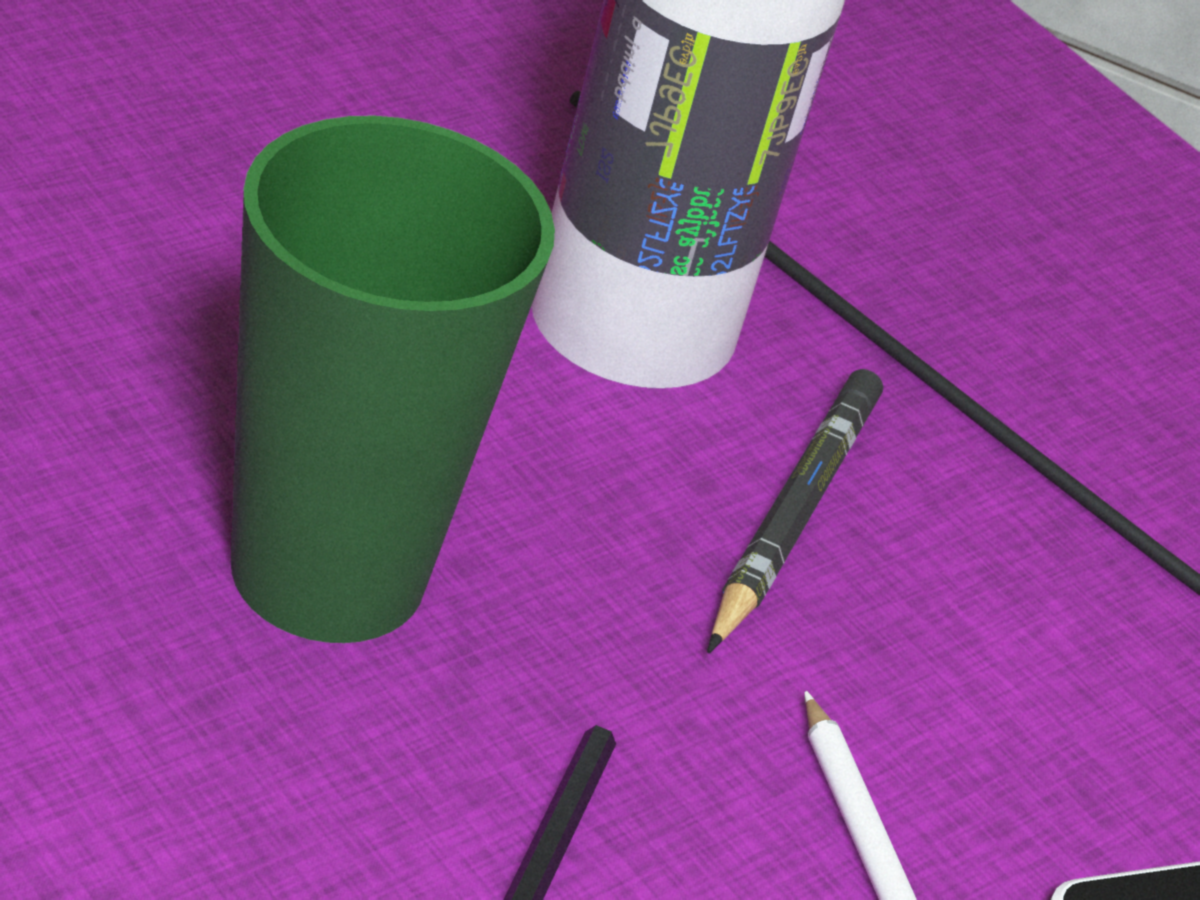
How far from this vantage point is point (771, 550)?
0.694m

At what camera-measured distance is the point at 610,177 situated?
2.328ft

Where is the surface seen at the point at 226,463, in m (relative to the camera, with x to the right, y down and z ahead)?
(-0.095, 0.003, 0.690)

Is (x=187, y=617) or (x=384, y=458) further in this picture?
(x=187, y=617)

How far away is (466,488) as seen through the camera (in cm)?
70.2

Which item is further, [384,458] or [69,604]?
[69,604]

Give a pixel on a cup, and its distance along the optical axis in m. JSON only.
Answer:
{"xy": [366, 369], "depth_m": 0.583}

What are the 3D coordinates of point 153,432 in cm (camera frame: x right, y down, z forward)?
(-11.5, -0.4, 69.3)

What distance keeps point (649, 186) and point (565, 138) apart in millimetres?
129

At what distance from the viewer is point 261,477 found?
62.1cm

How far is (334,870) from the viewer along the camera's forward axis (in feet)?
1.970

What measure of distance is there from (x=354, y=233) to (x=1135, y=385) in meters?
0.271

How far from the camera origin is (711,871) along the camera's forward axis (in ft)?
2.044

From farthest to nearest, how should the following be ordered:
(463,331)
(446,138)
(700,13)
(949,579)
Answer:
(949,579)
(700,13)
(446,138)
(463,331)

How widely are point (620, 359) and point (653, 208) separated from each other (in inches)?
2.04

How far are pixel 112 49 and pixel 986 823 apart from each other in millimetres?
358

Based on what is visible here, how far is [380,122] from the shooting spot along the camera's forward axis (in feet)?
2.026

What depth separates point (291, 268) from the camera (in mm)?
572
